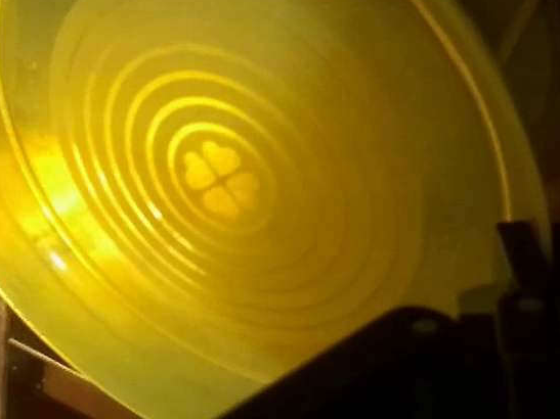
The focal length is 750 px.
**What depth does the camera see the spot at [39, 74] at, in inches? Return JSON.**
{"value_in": 8.9}

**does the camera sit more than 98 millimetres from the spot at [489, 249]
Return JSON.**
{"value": true}

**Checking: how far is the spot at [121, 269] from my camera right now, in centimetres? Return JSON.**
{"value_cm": 25.6}

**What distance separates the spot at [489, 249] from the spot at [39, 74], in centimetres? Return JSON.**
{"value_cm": 13.6}

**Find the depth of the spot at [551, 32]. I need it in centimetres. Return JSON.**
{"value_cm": 19.2}

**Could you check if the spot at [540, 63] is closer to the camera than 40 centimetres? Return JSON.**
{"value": true}

